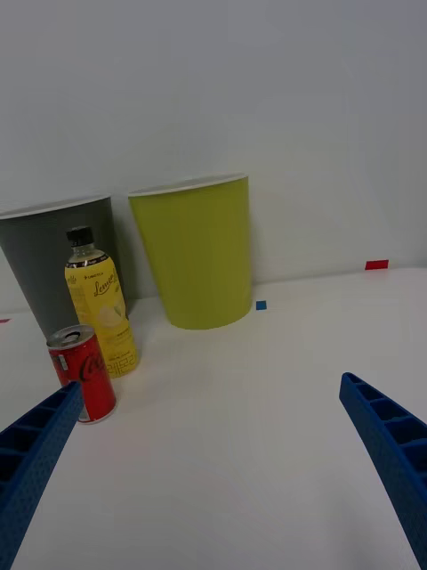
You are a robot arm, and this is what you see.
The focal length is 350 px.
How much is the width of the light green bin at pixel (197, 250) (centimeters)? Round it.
16 cm
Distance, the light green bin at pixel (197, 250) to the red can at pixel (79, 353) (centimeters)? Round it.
23 cm
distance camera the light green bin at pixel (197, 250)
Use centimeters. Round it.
52 cm
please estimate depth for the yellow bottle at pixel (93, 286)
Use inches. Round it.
17 in
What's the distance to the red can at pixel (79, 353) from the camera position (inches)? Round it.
14 in
